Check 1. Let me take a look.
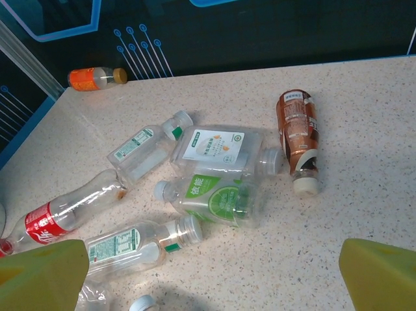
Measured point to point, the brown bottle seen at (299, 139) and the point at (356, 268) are 29 centimeters apart.
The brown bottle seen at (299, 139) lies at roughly 36 centimeters from the camera.
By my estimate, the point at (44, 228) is 40 centimeters from the camera.
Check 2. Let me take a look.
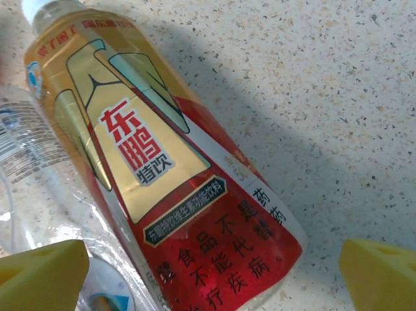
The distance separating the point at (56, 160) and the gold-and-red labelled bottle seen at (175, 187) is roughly 7 centimeters.
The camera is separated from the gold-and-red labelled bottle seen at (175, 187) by 9 centimeters.
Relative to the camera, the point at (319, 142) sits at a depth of 15 centimeters.
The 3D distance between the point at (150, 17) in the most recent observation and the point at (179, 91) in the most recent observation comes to 10 centimeters.
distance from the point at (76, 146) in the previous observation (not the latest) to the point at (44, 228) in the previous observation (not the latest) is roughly 24 centimeters
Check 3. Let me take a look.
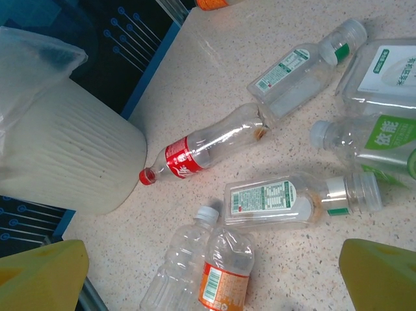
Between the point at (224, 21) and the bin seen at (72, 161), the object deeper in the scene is the point at (224, 21).
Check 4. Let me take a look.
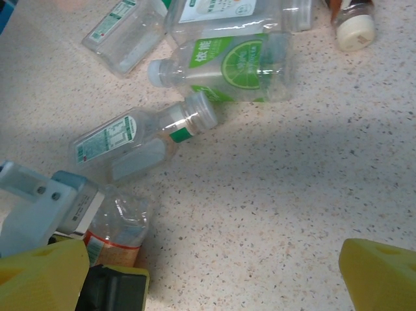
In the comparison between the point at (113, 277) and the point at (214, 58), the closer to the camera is the point at (113, 277).
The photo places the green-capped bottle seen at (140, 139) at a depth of 25 centimeters.
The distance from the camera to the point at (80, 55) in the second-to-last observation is 44 centimeters.
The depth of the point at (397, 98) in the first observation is 40 centimeters.
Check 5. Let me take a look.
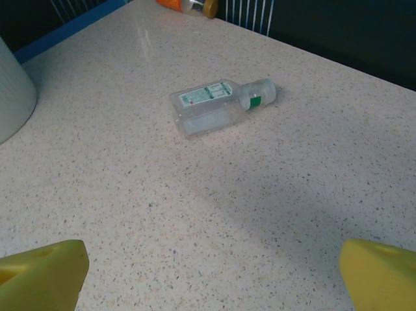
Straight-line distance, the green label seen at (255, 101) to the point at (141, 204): 23 centimeters.
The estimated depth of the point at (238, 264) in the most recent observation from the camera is 29 centimeters.
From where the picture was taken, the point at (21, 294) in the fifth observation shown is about 6 centimeters away.
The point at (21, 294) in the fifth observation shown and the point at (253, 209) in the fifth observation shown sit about 29 centimeters from each other.
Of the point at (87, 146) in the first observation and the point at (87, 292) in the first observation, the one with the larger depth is the point at (87, 146) in the first observation.
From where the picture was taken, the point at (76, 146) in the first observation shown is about 59 centimeters away.
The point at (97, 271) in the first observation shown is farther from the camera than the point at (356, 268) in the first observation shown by 24 centimeters.
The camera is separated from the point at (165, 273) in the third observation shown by 30 centimeters.
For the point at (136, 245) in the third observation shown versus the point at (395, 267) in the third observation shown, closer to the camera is the point at (395, 267) in the third observation shown.
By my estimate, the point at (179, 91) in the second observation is 11 centimeters from the camera.
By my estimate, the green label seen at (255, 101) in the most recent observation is 39 centimeters from the camera.
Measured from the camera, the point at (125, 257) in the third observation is 45 centimeters away.
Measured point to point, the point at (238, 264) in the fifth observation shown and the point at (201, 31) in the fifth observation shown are 49 centimeters apart.
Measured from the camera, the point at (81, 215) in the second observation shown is 14 centimeters away.
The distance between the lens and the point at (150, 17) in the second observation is 17 centimeters.
